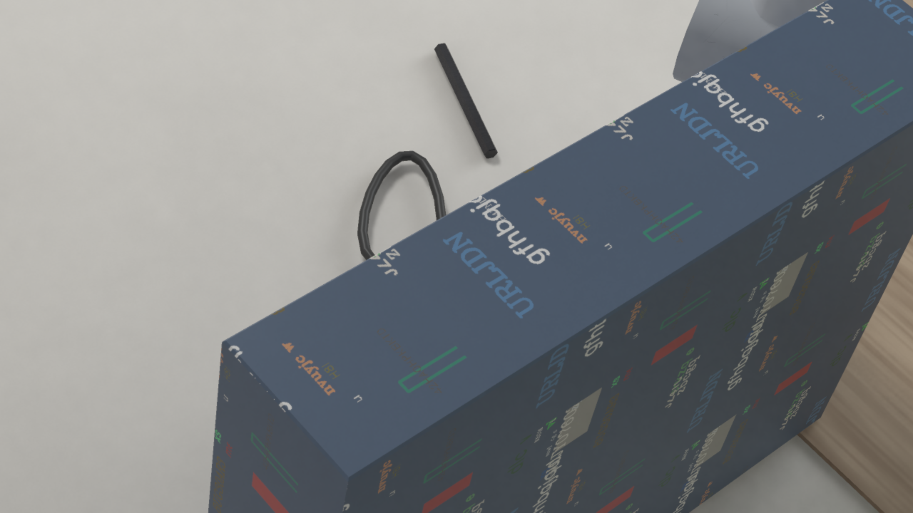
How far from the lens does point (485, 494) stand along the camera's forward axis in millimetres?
610

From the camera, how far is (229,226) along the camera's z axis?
854 millimetres

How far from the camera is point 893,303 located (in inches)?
34.52

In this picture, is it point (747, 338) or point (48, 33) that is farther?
point (48, 33)

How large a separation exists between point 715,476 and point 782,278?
14.0 centimetres

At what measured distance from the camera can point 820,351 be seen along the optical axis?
759 mm

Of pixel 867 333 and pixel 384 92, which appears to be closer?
pixel 867 333

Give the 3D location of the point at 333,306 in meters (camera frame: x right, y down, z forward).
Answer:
(-0.036, 0.014, 0.565)

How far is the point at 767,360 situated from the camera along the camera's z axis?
0.72 metres

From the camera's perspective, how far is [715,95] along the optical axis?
25.26 inches

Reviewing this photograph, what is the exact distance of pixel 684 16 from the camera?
981 millimetres

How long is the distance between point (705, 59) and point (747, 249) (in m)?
0.16

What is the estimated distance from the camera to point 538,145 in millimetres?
911

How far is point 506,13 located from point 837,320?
0.948 ft

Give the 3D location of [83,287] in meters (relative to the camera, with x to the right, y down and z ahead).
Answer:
(-0.157, 0.013, 0.822)

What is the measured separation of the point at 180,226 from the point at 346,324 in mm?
304

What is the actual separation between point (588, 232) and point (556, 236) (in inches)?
0.41

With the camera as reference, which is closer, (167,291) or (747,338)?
(747,338)

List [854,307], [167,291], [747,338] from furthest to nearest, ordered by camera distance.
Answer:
[167,291] → [854,307] → [747,338]

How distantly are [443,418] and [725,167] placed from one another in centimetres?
13.8

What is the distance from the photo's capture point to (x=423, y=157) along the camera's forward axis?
88.7cm

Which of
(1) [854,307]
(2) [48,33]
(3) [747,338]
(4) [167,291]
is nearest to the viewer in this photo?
(3) [747,338]

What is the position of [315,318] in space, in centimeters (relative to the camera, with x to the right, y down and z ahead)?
(-4.0, 1.8, 56.1)
